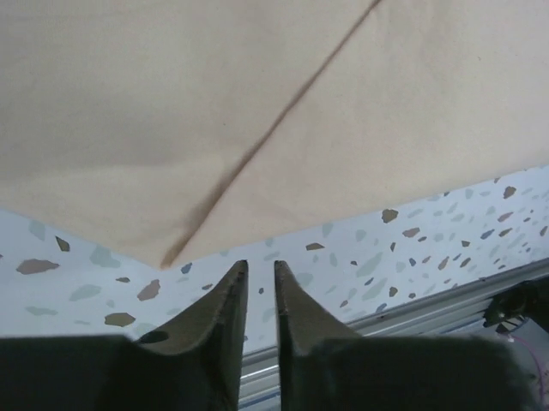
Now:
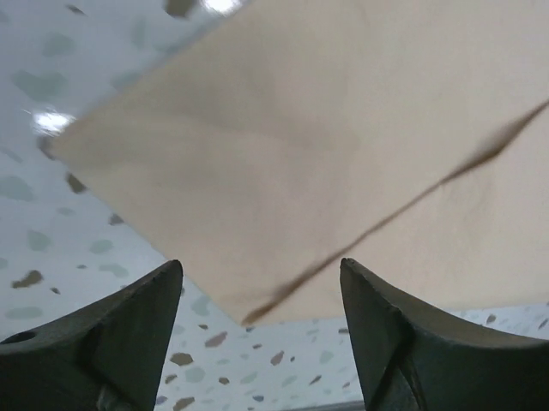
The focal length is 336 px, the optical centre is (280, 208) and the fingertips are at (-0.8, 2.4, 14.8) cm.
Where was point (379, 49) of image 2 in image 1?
out of view
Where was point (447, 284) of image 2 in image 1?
[424, 157]
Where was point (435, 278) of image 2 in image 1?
[404, 153]
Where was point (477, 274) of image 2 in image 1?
[463, 132]
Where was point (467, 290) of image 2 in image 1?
[454, 159]
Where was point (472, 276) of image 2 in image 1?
[456, 137]
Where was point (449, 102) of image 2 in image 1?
out of view
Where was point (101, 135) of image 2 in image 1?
out of view
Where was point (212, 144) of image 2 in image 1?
out of view
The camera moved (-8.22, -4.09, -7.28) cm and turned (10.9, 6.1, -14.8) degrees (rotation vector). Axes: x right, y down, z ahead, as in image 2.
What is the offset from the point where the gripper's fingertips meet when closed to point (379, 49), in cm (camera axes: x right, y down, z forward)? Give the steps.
In image 1: out of view, so can't triangulate
Depth by eye ≈ 20.6 cm
Right of the camera ≈ 6.2 cm
Down from the camera ≈ -9.9 cm
From the fingertips = (right, down, depth) - fingertips = (6.2, -9.9, 20.6) - (-0.8, 2.4, 14.8) = (7.0, -12.3, 5.8) cm
Between the fingers? no
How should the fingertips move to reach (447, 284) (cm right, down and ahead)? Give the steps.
In image 1: (424, 157)
Lens distortion: small
Corrected for the turn = (424, 157) rotated by (-10.9, -6.1, 14.8) degrees = (383, 254)
Parallax in x = 383 - 447 = -64 px
Pixels from centre = 383 - 280 = 103 px
Depth = (focal length * move right - pixels from centre * move ahead) / parallax = (336 * (-8.22) - 103 * (-7.28)) / (-64) = (-2761.92 - (-749.84)) / (-64) = -2012.08 / (-64) = 31.4 cm
Right of the camera ≈ 15.8 cm
Down from the camera ≈ 7.2 cm
From the fingertips = (right, down, depth) - fingertips = (15.8, 7.2, 31.4) - (-0.8, 2.4, 14.8) = (16.6, 4.8, 16.6) cm
Between the fingers? no
